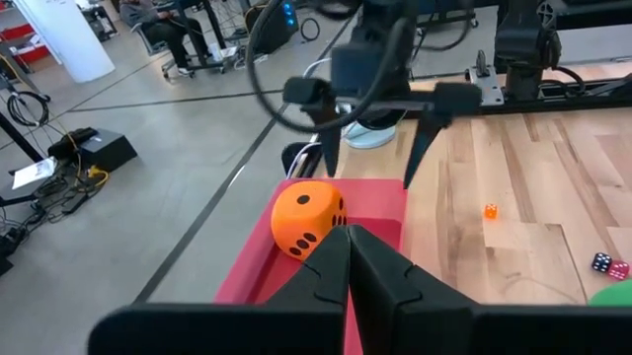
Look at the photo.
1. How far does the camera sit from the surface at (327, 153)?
roughly 33.8 cm
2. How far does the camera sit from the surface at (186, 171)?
roughly 247.6 cm
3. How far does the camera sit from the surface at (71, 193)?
roughly 258.1 cm
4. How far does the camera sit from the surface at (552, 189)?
roughly 43.2 cm
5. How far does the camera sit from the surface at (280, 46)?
roughly 441.1 cm
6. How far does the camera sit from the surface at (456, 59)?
roughly 292.2 cm
